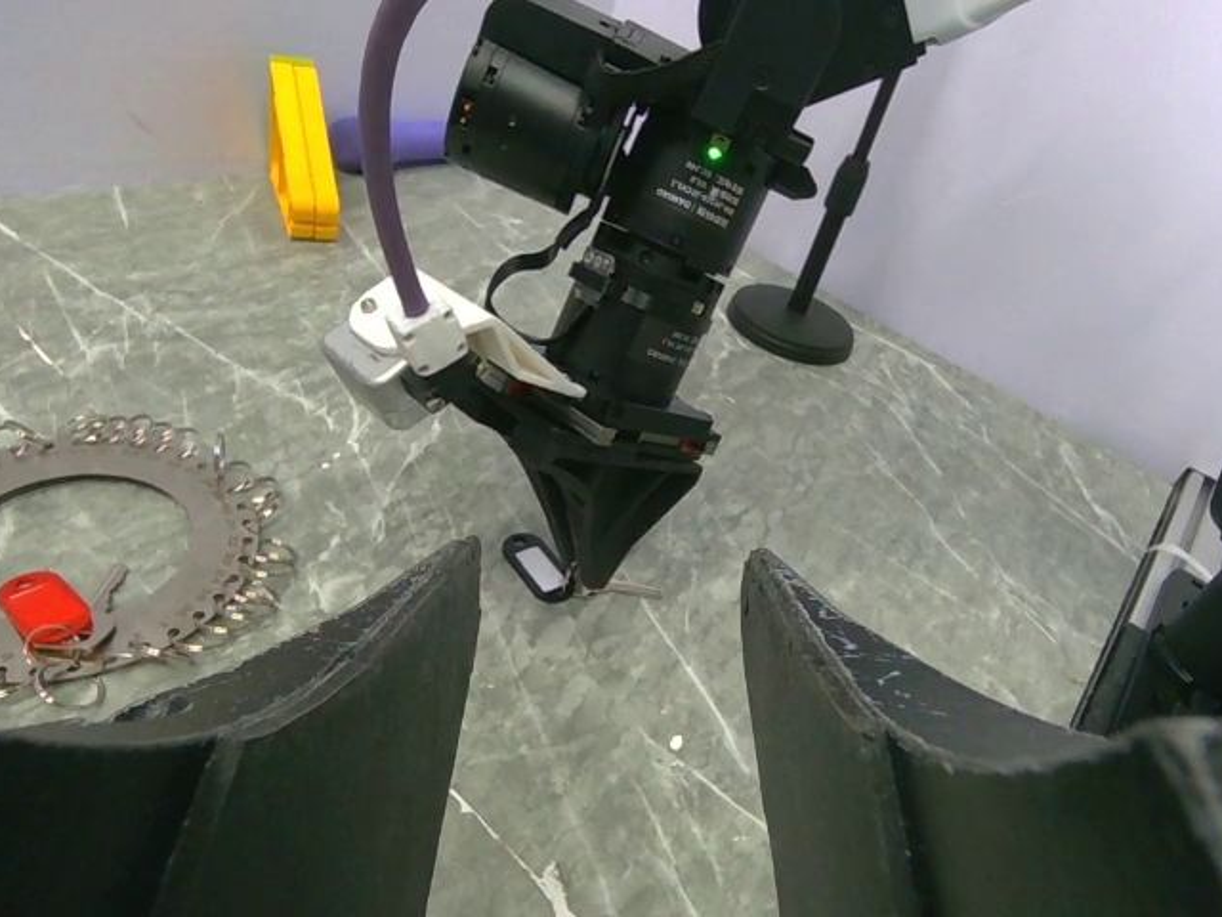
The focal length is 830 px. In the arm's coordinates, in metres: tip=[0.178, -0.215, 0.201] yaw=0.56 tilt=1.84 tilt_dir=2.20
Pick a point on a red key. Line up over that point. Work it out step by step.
Red key: at (46, 610)
Where the gripper would land: below the image
Gap right in the image ≈ -0.183 m
Gap up in the image ≈ 0.111 m
Image right, in the arm's axes = (cos(yaw), sin(yaw)) = (cos(0.56), sin(0.56)) = (0.847, 0.531)
Image up, in the arm's axes = (-sin(yaw), cos(yaw)) = (-0.531, 0.847)
Move = gap right * image right + gap up * image up = -0.183 * (0.847, 0.531) + 0.111 * (-0.531, 0.847) = (-0.214, -0.003) m
Target = tip + move = (0.178, -0.215) + (-0.214, -0.003) = (-0.036, -0.218) m
Length of the move = sqrt((-0.214)^2 + (-0.003)^2) = 0.214 m
Lined up already (within 0.02 m)? 0.214 >= 0.02, so no
